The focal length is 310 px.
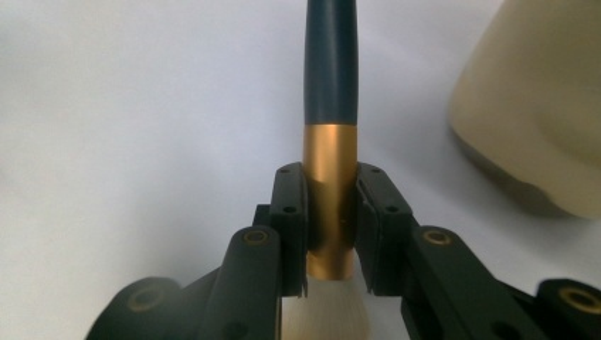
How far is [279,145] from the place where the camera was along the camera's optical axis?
16.6 centimetres

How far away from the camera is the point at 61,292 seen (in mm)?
171

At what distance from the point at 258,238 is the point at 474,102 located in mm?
100

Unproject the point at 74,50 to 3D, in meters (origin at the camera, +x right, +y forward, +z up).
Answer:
(-0.157, 0.213, 0.083)

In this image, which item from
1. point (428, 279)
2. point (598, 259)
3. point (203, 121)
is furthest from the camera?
point (203, 121)

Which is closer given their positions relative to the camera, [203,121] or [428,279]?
[428,279]

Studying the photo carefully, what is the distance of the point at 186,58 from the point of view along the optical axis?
0.192 m

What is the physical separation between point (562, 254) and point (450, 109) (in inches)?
3.06

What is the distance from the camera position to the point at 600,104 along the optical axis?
0.075 metres

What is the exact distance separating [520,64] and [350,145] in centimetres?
5.4

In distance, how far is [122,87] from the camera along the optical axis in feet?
0.645

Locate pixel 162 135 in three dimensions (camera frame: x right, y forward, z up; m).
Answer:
(-0.081, 0.182, 0.020)

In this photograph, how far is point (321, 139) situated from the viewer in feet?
0.257

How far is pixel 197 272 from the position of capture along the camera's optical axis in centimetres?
15.8

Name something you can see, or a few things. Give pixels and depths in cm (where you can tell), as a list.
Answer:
- gold band (329, 162)
- cream cup (539, 106): 9.0 cm

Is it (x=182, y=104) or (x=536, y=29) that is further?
(x=182, y=104)

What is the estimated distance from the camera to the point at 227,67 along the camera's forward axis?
18.4 cm

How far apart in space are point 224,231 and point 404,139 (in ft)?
0.338
